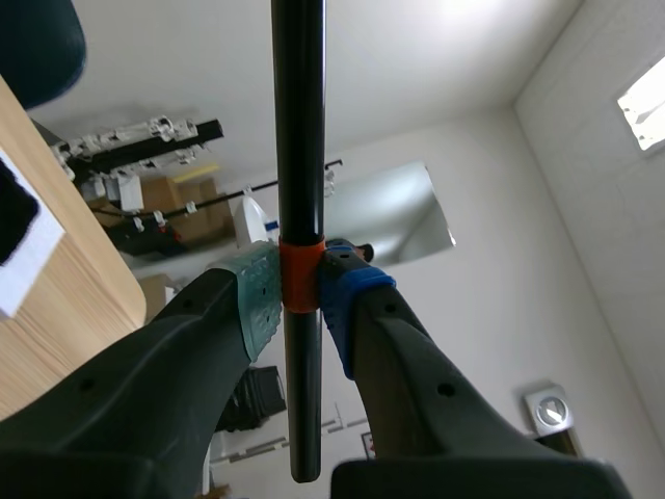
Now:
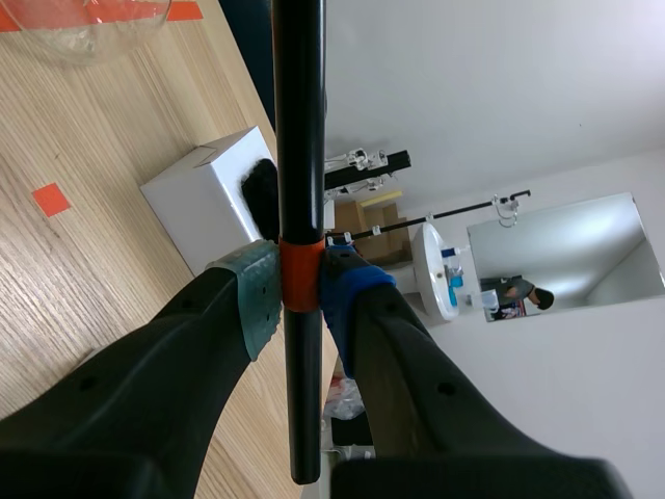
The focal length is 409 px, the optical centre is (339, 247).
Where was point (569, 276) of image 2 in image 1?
[382, 237]
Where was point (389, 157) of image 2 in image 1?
[198, 126]
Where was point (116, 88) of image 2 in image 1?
out of view
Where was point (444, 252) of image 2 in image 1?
[267, 225]
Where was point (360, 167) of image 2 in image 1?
[165, 138]
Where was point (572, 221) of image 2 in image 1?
[380, 189]
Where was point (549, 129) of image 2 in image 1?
[355, 101]
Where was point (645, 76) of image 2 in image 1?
[428, 57]
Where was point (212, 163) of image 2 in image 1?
out of view
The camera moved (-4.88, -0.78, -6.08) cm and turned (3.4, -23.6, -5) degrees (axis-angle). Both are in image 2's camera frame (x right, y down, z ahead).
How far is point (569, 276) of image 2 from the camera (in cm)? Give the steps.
Same point in image 1: (382, 237)
Lens distortion: small
Corrected for the turn = (382, 237) rotated by (-3.4, 23.6, 5) degrees = (571, 274)
Shift in x = 571 − 569 = 2 px, too small to triangulate
Depth by eye ≈ 244.9 cm
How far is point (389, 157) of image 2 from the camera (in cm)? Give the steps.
Same point in image 1: (198, 126)
Lens distortion: small
Corrected for the turn = (198, 126) rotated by (-3.4, 23.6, 5) degrees = (382, 153)
Shift in x = 382 − 389 = -7 px, too small to triangulate
Depth by eye ≈ 194.6 cm
